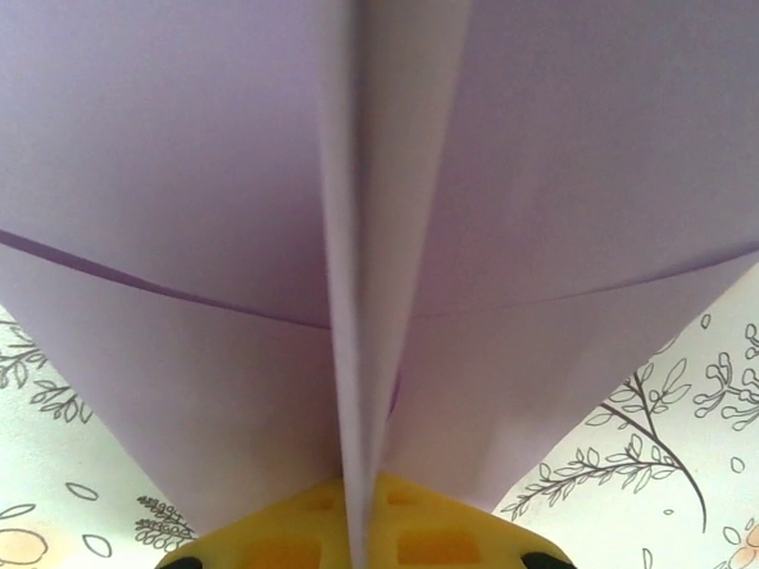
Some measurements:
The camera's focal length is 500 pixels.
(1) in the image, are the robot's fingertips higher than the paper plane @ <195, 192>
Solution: No.
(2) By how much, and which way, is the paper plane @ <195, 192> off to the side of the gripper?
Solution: From here, 2.1 cm to the left.
